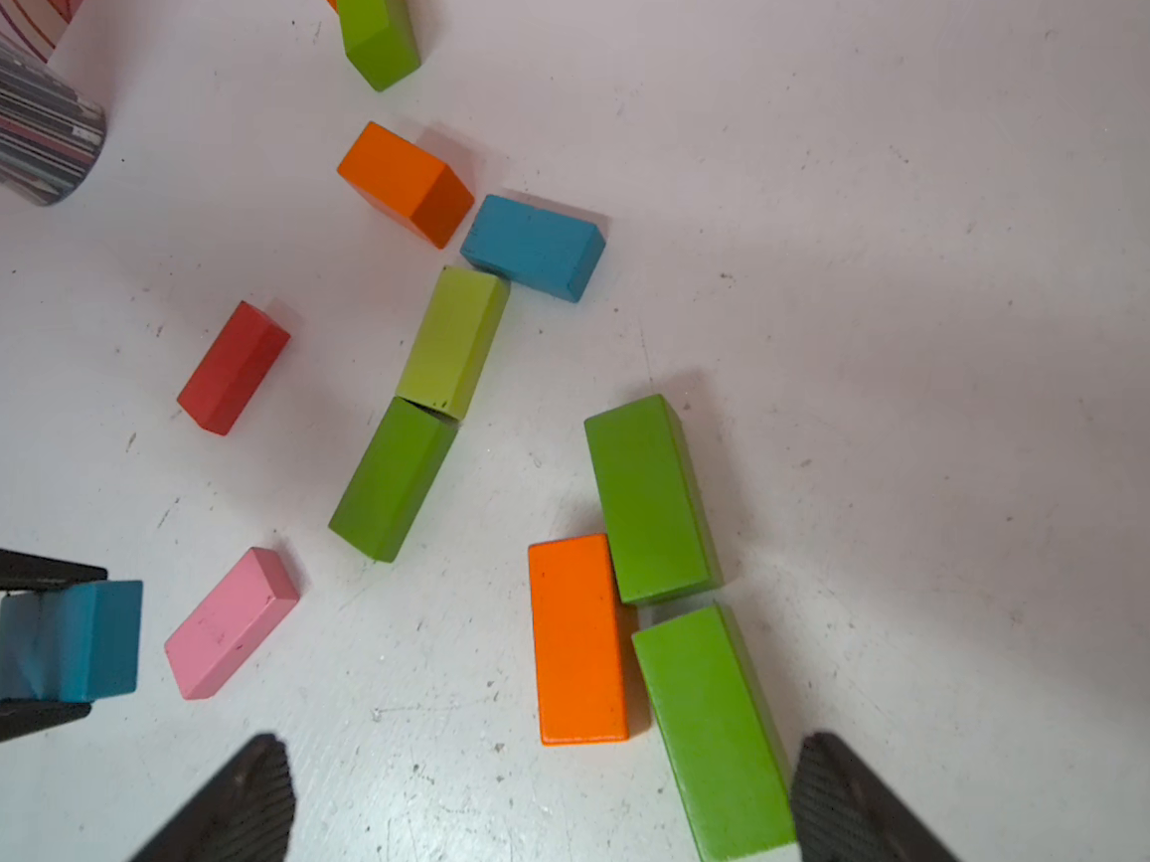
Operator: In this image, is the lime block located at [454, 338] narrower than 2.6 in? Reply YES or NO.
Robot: YES
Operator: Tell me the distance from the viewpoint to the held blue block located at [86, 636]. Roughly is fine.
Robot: Maybe 7 in.
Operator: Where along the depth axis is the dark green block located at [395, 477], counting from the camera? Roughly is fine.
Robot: Maybe 11 in.
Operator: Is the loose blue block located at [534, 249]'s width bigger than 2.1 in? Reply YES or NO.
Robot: NO
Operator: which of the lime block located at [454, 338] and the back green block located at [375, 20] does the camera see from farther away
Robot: That's the back green block.
